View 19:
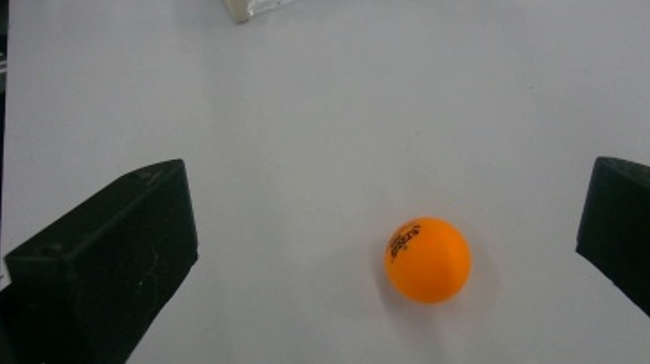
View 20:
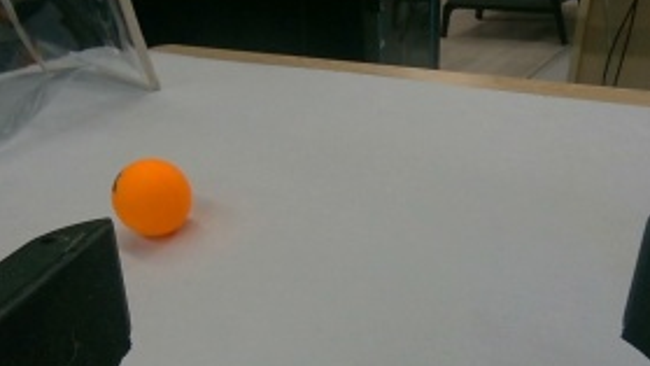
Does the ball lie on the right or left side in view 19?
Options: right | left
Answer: right
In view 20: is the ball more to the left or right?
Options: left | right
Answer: left
